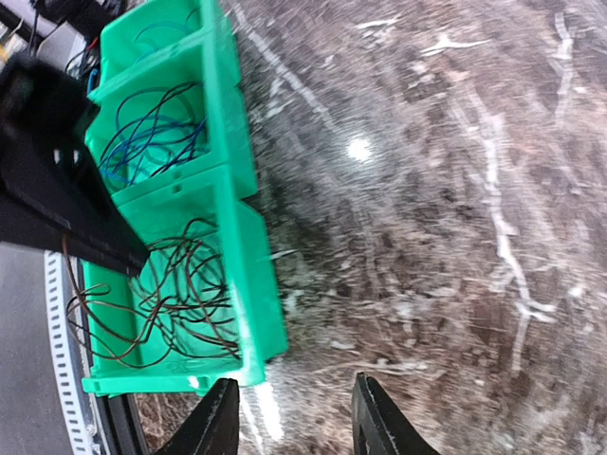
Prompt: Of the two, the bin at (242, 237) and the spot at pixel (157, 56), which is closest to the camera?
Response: bin at (242, 237)

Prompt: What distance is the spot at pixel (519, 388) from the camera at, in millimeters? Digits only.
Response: 171

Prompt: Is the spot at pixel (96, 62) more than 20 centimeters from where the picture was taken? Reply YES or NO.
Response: YES

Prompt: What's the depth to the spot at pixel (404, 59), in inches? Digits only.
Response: 9.9

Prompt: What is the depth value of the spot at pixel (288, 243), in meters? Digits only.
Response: 0.241

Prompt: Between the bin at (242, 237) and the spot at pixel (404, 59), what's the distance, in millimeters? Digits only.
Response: 214

